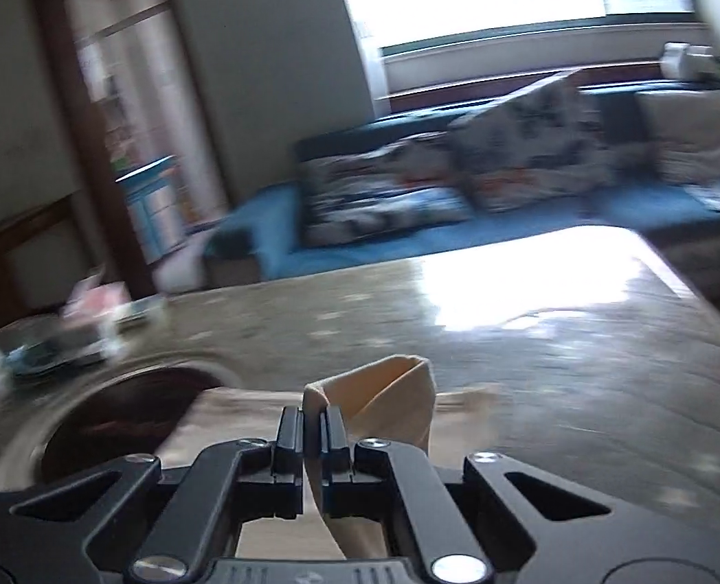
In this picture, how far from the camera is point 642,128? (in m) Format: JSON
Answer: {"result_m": 1.854}
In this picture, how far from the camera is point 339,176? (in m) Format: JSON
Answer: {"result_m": 2.019}
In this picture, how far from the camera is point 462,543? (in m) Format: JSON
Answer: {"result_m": 0.063}
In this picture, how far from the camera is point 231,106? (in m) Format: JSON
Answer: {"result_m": 2.185}
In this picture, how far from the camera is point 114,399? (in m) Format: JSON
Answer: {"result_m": 0.528}
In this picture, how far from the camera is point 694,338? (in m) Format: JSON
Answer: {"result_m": 0.394}
